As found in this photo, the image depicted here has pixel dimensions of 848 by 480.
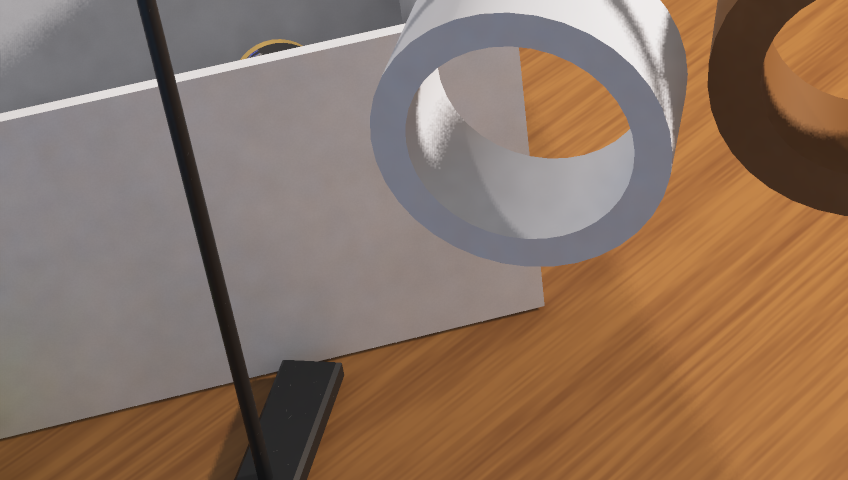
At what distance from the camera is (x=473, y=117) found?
0.753 meters

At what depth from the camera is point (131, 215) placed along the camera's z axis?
742mm

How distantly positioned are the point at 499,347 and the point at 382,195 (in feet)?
0.333

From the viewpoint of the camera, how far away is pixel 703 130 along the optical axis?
0.936 m

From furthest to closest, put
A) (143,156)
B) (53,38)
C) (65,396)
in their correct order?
(53,38) > (65,396) > (143,156)

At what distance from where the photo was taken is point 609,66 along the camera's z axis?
515 millimetres

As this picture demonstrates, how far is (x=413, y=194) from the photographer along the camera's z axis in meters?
0.564

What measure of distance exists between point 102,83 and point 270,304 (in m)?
0.302

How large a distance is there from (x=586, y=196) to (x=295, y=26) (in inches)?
19.65

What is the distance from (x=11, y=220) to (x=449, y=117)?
0.779 feet

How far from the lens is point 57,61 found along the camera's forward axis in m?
1.014

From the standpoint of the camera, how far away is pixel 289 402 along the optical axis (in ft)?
2.550

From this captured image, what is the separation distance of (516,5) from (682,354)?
316mm

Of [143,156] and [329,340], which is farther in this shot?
[329,340]

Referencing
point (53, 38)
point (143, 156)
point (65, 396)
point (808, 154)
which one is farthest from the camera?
point (53, 38)

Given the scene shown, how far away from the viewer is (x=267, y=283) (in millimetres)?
780

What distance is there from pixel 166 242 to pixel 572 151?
0.903 feet

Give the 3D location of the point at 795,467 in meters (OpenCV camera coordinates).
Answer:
(0.162, 0.099, 0.722)

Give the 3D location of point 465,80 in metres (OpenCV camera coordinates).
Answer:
(0.019, -0.071, 0.741)

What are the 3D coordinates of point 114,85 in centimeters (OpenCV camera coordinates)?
(-19.3, -9.6, 103.2)

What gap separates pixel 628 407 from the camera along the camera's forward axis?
0.764 m

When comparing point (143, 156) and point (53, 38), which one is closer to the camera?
point (143, 156)
